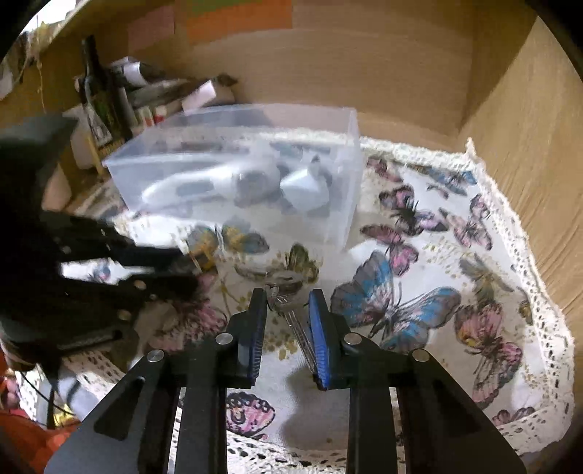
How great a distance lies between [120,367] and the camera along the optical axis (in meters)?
0.108

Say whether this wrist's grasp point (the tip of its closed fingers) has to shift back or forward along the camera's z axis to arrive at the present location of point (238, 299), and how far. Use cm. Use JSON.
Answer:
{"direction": "forward", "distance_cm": 2.2}

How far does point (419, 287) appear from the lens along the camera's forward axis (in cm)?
14.9

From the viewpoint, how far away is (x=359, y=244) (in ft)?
0.595

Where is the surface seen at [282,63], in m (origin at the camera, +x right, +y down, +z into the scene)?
(-0.005, -0.308, 0.301)

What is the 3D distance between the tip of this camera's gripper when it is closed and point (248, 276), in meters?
0.046

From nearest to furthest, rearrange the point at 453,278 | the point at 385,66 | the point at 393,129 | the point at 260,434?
the point at 260,434 → the point at 453,278 → the point at 385,66 → the point at 393,129

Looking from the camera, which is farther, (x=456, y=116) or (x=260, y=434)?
(x=456, y=116)

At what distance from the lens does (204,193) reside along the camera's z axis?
0.176 meters

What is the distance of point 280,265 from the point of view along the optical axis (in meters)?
0.170

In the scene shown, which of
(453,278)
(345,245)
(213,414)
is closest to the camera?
(213,414)

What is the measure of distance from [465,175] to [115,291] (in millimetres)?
418

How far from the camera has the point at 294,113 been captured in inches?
10.06

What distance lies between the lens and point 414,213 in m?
0.207

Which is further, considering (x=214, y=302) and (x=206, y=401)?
(x=214, y=302)

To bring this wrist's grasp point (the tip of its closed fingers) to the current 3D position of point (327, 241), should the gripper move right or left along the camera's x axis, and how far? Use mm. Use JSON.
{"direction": "right", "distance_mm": 33}

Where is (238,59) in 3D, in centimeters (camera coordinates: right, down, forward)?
(-8.6, -33.2, 30.5)

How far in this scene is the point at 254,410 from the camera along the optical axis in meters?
0.099

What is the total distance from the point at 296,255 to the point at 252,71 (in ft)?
1.171

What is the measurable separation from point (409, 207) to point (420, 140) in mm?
226

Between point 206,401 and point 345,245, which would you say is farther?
point 345,245

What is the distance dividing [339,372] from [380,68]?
1.344 ft

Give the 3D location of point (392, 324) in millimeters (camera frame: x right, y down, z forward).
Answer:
(72, 55, 132)

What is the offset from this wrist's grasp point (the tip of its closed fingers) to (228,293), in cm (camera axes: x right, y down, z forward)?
(-4.2, 0.0, 2.5)

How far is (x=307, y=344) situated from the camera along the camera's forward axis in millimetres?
127

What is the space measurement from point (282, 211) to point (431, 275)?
132 mm
